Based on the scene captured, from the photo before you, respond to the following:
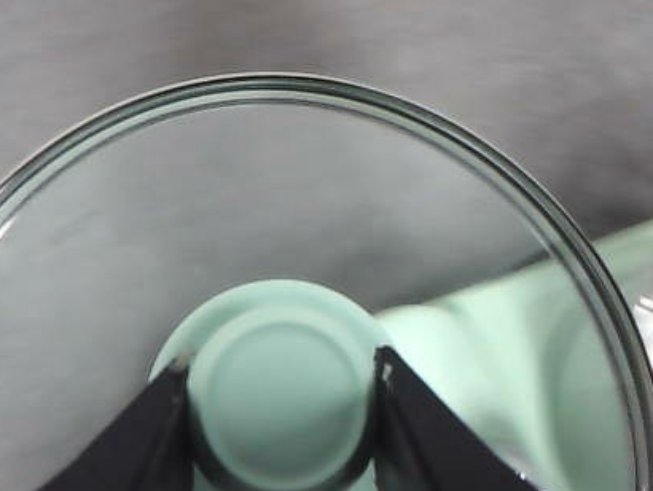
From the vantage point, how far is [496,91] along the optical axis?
1.422 feet

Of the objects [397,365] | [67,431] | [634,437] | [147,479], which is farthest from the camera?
[67,431]

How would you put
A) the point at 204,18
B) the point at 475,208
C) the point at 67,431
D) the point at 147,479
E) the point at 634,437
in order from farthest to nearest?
the point at 204,18 → the point at 475,208 → the point at 67,431 → the point at 634,437 → the point at 147,479

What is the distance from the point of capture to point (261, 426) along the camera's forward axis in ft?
0.343

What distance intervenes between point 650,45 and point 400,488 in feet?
1.375

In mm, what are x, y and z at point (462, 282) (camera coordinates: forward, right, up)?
(400, 74, -20)

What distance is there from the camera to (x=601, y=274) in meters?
0.167

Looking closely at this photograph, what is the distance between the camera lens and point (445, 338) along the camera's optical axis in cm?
30.7

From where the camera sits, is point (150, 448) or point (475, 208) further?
point (475, 208)

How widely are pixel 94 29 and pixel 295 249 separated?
0.190 m

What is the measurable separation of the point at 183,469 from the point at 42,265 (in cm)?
32.2

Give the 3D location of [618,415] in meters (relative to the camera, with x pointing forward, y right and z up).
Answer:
(0.165, 0.063, -0.037)

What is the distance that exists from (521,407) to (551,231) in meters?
0.153

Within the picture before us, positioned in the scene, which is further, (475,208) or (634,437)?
(475,208)

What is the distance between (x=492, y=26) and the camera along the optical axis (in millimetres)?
445

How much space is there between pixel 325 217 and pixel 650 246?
167 millimetres

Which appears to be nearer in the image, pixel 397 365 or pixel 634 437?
pixel 397 365

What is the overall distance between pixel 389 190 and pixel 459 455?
1.104 ft

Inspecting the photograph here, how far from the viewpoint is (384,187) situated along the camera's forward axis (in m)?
0.420

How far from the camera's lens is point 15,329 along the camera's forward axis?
386mm

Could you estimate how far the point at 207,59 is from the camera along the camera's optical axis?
43.6 cm

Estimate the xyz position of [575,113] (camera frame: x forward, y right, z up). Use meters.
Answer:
(0.430, 0.145, 0.077)

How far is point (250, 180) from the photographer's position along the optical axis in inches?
16.54
